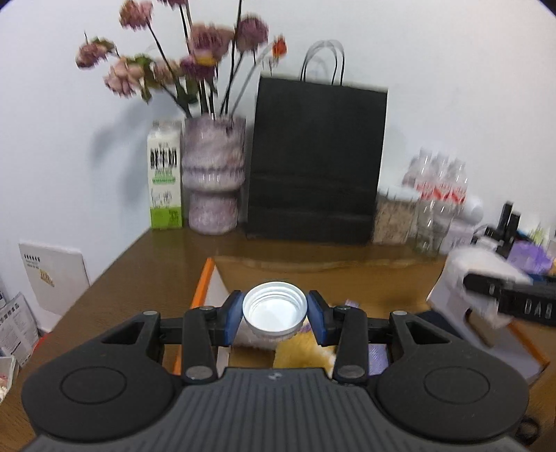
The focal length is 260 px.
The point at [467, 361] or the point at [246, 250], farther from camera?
the point at [246, 250]
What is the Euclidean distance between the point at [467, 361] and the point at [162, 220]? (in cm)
56.8 centimetres
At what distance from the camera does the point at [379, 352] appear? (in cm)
23.0 centimetres
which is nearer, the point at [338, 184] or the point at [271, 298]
the point at [271, 298]
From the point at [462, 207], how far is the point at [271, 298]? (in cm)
66.7 centimetres
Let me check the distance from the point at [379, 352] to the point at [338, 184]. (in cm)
33.4 centimetres
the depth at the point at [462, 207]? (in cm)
56.3 centimetres
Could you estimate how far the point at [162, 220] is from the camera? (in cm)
52.8 centimetres
